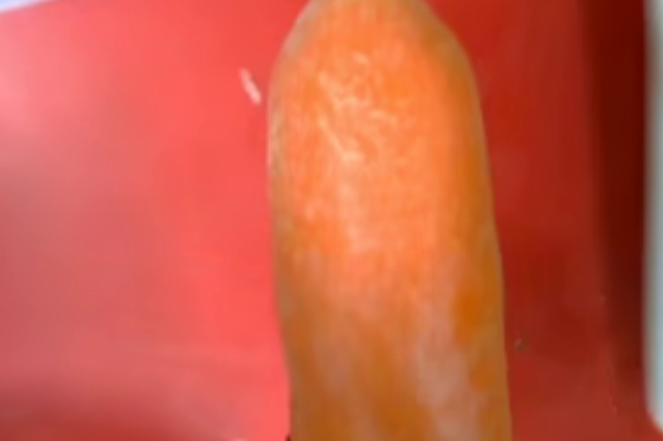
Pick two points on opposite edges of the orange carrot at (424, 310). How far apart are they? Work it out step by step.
Real size ≈ 2.1 cm
Edge pixels: (282, 320), (503, 306)
Size in pixels = √((503 - 282)² + (320 - 306)²) = 221 px
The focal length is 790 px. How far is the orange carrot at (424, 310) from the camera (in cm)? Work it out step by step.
Distance = focal length · real size / size in pixels = 790 · 2.1 / 221 = 7.5 cm
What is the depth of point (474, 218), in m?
0.071
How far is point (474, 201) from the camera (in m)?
0.071
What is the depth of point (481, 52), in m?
0.125
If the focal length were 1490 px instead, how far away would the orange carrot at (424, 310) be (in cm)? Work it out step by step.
Distance = focal length · real size / size in pixels = 1490 · 2.1 / 221 = 14.2 cm
